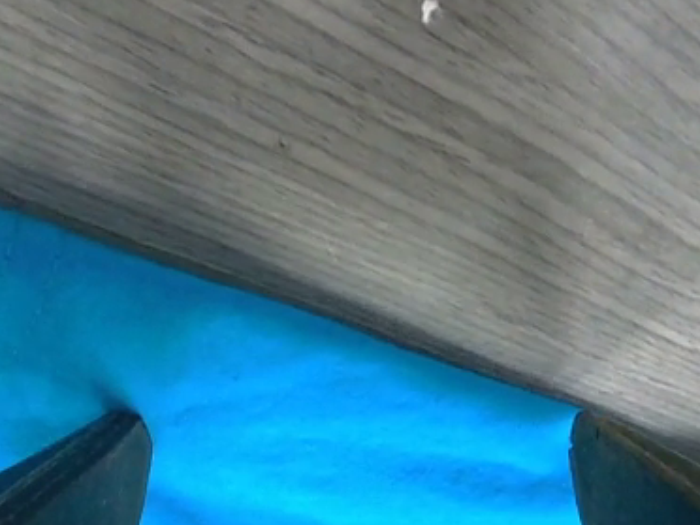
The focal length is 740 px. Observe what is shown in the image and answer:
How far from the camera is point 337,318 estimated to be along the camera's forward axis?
138 mm

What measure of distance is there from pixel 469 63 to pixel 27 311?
8.1 cm

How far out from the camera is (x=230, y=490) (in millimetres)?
157

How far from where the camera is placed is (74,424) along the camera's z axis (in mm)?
138

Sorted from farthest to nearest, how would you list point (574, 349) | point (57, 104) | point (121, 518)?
1. point (574, 349)
2. point (121, 518)
3. point (57, 104)

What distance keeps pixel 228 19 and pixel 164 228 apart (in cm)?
3.6

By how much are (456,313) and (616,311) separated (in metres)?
0.033

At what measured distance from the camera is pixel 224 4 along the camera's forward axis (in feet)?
0.330

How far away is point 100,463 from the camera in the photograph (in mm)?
119

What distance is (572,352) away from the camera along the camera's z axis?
0.151 m

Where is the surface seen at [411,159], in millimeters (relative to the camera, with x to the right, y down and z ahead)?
(10, -16, 118)

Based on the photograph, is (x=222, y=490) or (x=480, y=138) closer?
(x=480, y=138)

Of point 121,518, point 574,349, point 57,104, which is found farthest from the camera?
point 574,349

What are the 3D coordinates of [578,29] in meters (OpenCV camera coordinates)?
(0.033, -0.033, 0.108)

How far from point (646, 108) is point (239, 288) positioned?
73 mm

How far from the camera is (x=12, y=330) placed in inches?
4.93

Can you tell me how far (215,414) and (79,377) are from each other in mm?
26

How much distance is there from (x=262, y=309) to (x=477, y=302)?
4.0 centimetres

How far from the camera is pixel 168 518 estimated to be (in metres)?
0.161

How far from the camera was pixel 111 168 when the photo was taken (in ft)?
0.373

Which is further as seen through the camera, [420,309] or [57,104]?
[420,309]

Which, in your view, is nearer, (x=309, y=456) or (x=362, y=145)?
(x=362, y=145)

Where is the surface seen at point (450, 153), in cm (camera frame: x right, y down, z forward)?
(1.6, -1.7, 11.8)
